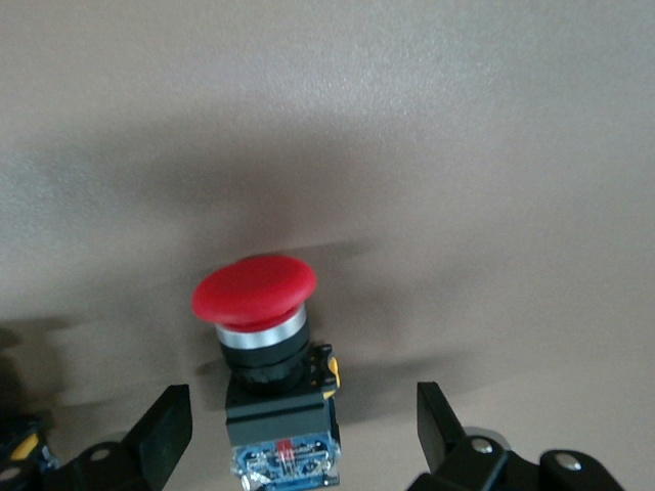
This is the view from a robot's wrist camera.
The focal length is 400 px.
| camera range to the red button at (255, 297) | 4.8 inches |
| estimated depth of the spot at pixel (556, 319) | 6.3 inches |
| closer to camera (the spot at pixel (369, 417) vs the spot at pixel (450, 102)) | the spot at pixel (450, 102) |
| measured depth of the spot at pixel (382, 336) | 6.2 inches |
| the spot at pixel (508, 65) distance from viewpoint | 5.2 inches |
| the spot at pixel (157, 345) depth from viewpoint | 6.0 inches |
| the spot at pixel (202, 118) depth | 5.1 inches |
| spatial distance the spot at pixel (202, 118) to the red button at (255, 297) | 2.4 inches |
